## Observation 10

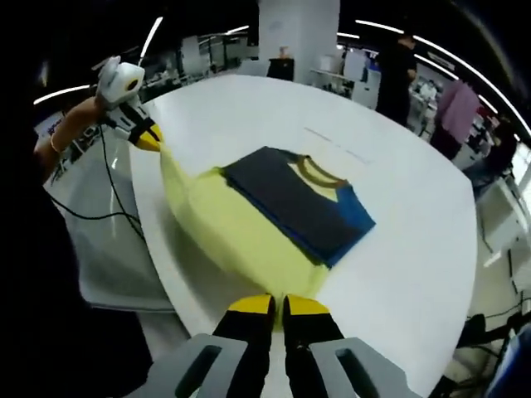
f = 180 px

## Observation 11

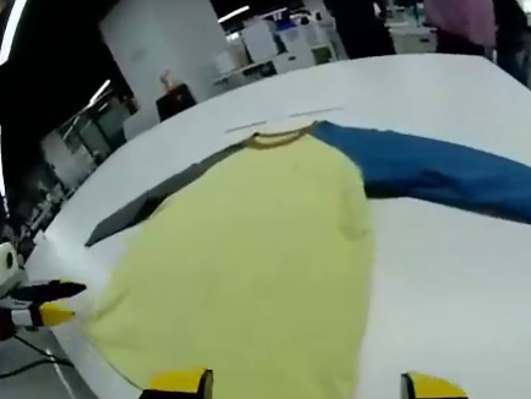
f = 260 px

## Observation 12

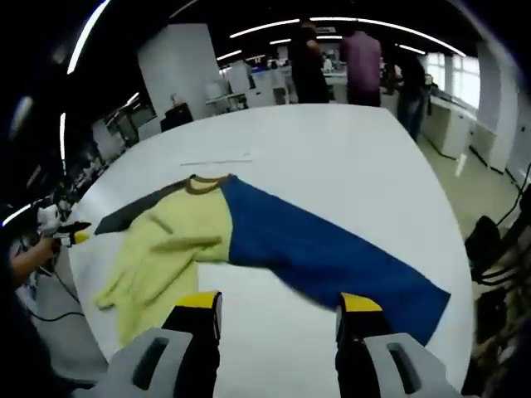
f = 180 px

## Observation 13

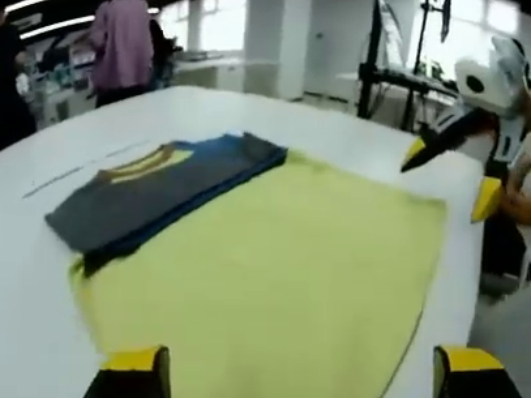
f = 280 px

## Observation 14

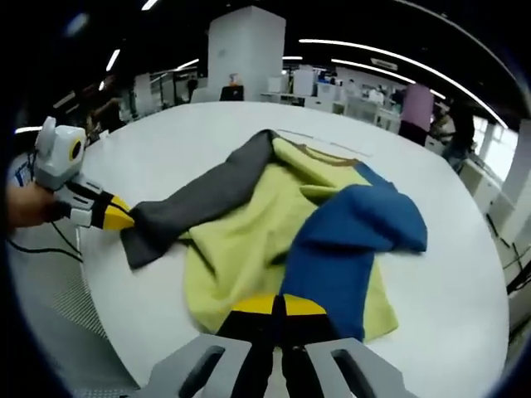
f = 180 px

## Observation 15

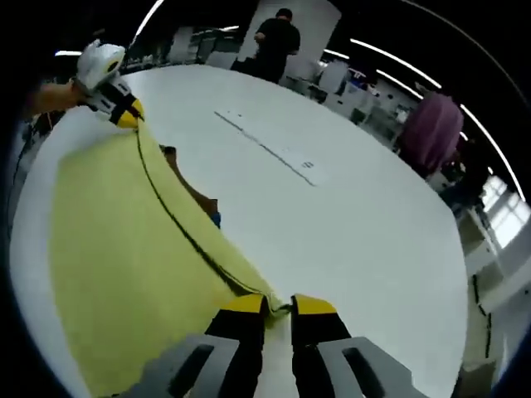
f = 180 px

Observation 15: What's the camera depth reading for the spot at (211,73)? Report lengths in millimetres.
721 mm, roughly.
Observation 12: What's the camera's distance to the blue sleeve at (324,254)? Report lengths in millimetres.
It's roughly 214 mm from the lens.
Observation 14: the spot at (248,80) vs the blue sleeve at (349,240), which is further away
The spot at (248,80) is deeper.
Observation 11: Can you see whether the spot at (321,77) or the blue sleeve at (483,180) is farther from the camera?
The spot at (321,77) is farther.
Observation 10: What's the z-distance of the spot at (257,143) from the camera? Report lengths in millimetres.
I'd say 484 mm.
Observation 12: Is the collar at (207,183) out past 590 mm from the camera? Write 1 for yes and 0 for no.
0
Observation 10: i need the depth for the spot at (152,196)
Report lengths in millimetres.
It's about 359 mm away.
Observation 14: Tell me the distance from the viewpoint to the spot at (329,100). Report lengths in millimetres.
The camera is 1894 mm from the spot at (329,100).
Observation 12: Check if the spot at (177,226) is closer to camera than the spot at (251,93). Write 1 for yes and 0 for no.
1
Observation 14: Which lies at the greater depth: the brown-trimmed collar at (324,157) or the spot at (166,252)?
Probably the brown-trimmed collar at (324,157).
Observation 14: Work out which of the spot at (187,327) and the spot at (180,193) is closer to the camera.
It's the spot at (187,327).
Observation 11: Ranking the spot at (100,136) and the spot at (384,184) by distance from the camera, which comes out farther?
The more distant is the spot at (100,136).
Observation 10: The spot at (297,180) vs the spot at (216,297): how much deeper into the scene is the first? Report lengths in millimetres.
Estimated 142 mm.
